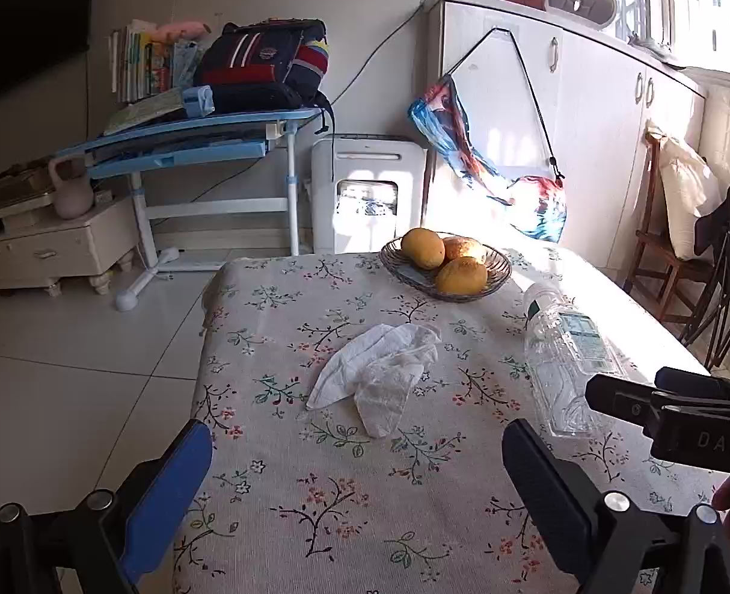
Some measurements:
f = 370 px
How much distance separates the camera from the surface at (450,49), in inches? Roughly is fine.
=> around 36 in
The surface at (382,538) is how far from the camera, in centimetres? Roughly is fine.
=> around 17 cm
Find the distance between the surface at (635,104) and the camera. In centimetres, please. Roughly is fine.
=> around 96 cm
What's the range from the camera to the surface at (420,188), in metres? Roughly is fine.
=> around 1.16 m
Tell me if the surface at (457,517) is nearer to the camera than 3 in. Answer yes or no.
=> no
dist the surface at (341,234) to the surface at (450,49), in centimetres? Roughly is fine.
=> around 71 cm
